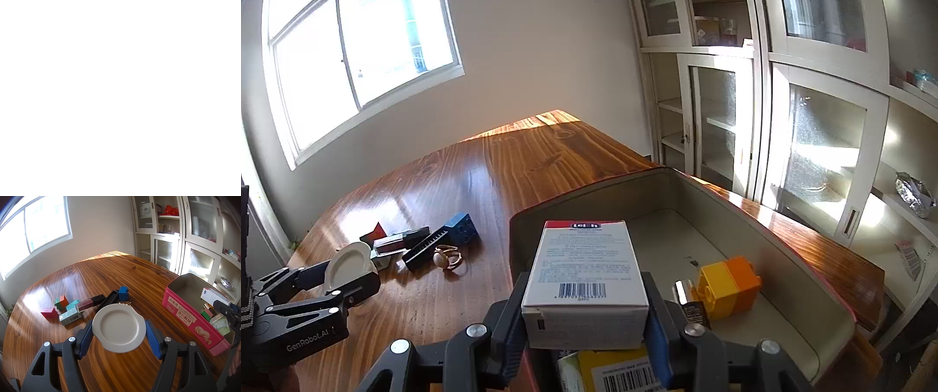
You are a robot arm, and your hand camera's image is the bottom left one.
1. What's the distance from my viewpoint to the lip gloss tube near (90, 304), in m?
0.240 m
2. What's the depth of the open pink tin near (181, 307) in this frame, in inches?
7.0 in
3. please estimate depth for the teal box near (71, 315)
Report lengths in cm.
21.7 cm
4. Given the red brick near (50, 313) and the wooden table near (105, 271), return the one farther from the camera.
The wooden table
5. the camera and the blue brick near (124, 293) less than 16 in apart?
Yes
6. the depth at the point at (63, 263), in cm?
102.6 cm
